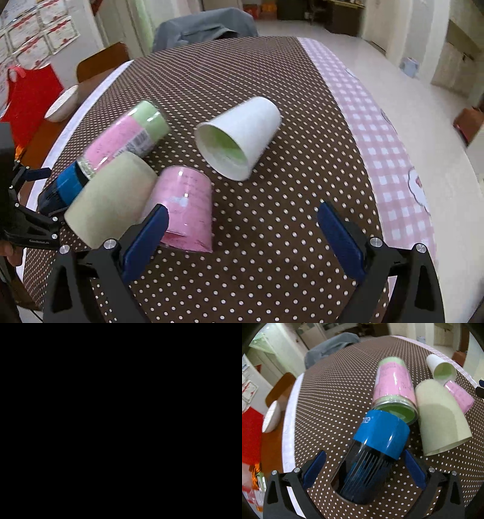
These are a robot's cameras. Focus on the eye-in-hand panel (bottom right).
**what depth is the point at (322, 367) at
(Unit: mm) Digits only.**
321

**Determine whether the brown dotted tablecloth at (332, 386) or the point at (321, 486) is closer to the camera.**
point at (321, 486)

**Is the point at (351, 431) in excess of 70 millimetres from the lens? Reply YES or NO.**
YES

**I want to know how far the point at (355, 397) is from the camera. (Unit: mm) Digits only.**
181

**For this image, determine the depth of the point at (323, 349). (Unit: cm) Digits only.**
49.3

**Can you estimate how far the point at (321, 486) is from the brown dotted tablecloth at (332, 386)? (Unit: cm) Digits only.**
23.0

